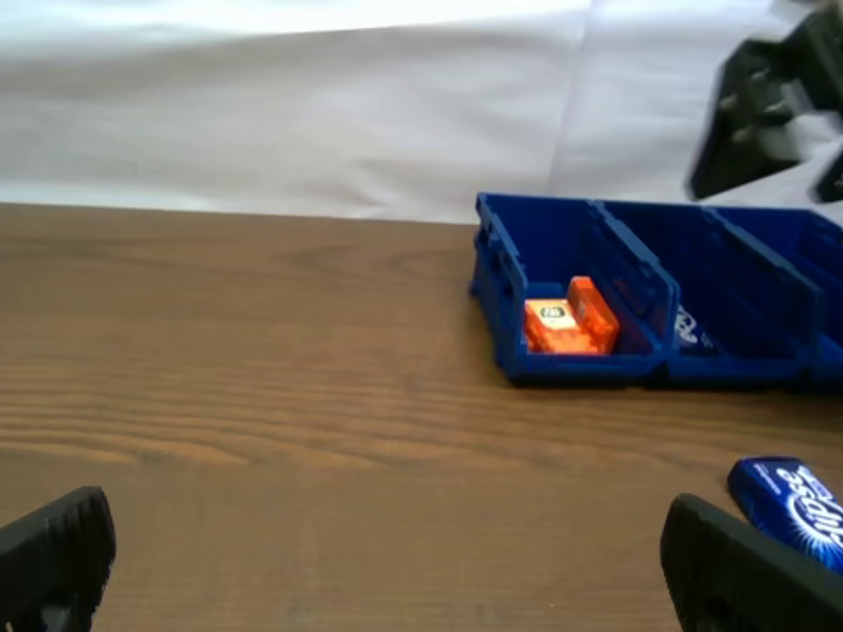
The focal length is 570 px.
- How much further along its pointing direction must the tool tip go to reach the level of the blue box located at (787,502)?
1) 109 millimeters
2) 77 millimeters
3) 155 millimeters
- 3
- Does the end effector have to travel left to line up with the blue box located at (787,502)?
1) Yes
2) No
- 2
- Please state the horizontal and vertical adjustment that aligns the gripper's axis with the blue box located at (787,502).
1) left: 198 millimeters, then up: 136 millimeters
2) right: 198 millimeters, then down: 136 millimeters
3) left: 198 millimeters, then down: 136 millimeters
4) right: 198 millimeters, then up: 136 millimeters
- 2
